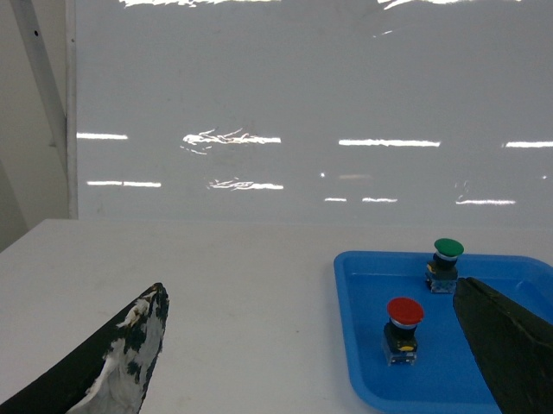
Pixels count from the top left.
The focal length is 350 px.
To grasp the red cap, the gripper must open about 38 millimeters.
